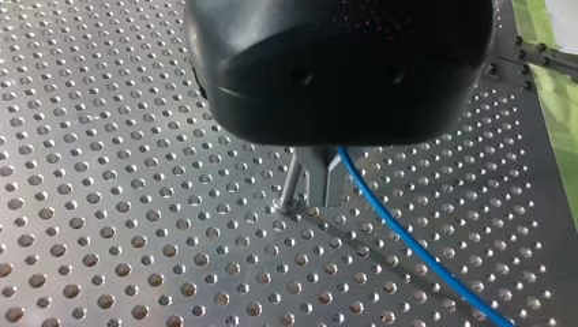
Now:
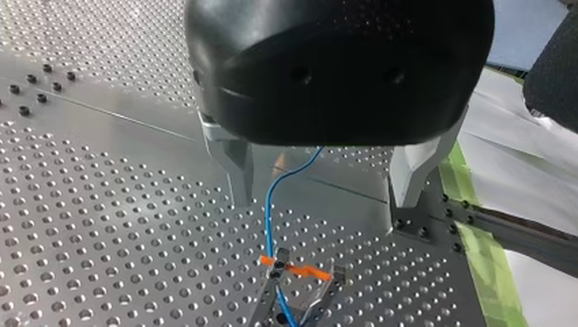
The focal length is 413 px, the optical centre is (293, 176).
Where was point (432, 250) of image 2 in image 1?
[500, 87]
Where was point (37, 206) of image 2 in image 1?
[96, 32]
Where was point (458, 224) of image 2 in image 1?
[531, 65]
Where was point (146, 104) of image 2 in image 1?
out of view
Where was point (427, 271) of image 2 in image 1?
[491, 105]
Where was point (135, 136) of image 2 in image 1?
out of view
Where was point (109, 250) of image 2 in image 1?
[165, 70]
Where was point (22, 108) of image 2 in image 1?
out of view
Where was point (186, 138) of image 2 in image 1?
out of view
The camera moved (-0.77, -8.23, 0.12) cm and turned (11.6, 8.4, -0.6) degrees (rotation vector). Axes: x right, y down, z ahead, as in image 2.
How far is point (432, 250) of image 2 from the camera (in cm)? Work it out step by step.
Match in image 1: (500, 87)
Lens distortion: small
Without the rotation = (500, 87) rotated by (-11.6, -8.4, 0.6) degrees = (426, 176)
Parallax in y = 176 − 250 = -74 px
Pixels from centre = 176 − 176 = 0 px
Depth = (focal length × move down − pixels from centre × move ahead) / parallax = (413 × (-8.23) − 0 × 0.12) / (-74) = (-3398.99 − 0) / (-74) = -3398.99 / (-74) = 45.9 cm
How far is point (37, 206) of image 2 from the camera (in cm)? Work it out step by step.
Match in image 1: (96, 32)
Lens distortion: small
Without the rotation = (96, 32) rotated by (-11.6, -8.4, 0.6) degrees = (29, 110)
Parallax in y = 110 − 206 = -96 px
Pixels from centre = 110 − 176 = -66 px
Depth = (focal length × move down − pixels from centre × move ahead) / parallax = (413 × (-8.23) − (-66) × 0.12) / (-96) = (-3398.99 − (-7.92)) / (-96) = -3391.07 / (-96) = 35.3 cm
